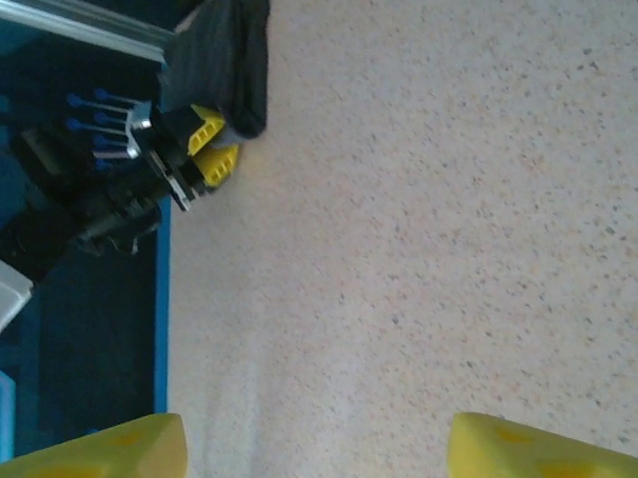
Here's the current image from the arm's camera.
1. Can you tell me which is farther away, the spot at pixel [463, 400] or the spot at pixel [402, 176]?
The spot at pixel [402, 176].
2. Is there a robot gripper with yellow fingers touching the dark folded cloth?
Yes, there is.
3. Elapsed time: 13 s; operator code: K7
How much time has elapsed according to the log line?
The elapsed time is 13 s.
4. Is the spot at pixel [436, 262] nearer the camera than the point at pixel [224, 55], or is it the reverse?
The closer one is the spot at pixel [436, 262].
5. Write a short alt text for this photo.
Robot gripper at a dark folded cloth on a speckled surface
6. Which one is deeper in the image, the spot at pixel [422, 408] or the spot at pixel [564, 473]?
The spot at pixel [422, 408] is the more distant one.
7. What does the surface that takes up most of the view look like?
It is a pale, beige surface covered in small darker speckles.
